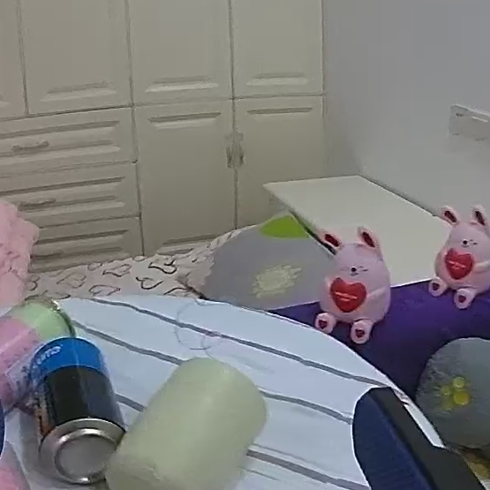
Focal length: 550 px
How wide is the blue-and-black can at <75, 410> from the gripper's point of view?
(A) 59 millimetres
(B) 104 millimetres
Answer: (A)
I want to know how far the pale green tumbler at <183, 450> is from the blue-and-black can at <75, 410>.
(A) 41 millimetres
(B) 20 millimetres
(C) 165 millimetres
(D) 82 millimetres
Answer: (D)
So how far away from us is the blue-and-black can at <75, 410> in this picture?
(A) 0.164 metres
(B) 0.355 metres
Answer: (B)
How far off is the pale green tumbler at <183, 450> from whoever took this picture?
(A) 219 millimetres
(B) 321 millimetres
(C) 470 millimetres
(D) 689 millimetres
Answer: (B)
